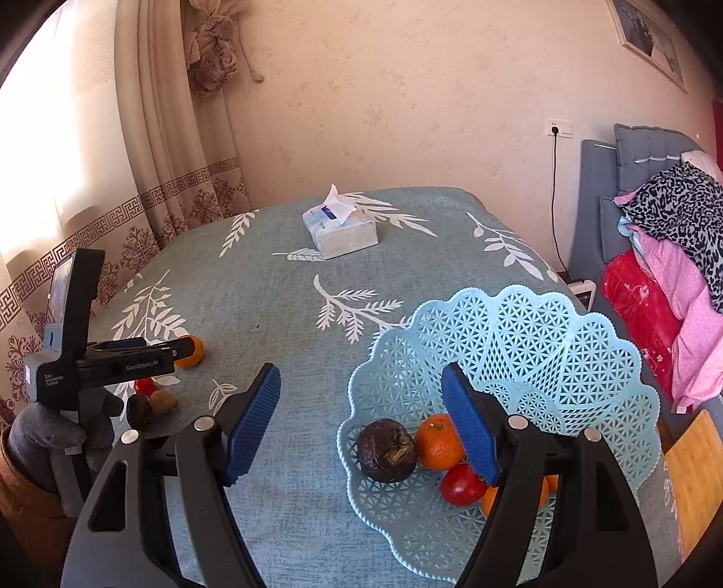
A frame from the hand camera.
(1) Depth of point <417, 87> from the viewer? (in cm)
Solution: That's 90.1 cm.
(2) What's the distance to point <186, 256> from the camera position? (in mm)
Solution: Point <186, 256> sits about 532 mm away.
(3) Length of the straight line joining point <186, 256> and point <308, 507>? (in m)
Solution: Around 0.570 m, point to point.
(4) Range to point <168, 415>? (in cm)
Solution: Close to 21.7 cm.
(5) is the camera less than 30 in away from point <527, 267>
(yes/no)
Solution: yes
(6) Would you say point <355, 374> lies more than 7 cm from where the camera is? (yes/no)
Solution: yes
